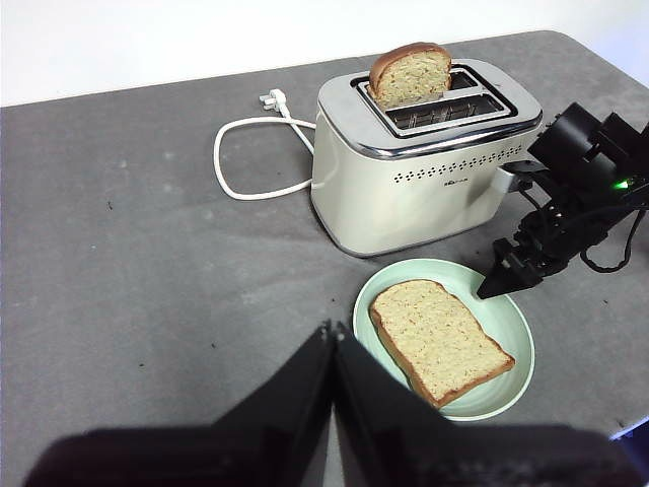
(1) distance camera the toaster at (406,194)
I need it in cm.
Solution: 50
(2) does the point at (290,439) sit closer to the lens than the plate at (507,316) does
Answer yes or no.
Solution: Yes
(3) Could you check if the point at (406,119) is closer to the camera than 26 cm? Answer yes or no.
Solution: No
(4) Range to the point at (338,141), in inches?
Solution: 19
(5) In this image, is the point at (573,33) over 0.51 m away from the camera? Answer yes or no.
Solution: Yes
